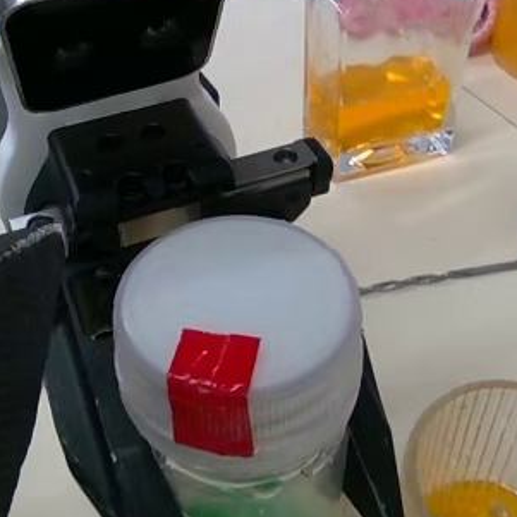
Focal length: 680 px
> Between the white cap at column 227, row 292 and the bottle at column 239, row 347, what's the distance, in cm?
I get 1.0 centimetres.
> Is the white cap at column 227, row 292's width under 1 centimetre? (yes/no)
no
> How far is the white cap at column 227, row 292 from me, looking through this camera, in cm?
I'd estimate 9.5 centimetres.
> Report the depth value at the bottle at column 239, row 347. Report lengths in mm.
87 millimetres or so.
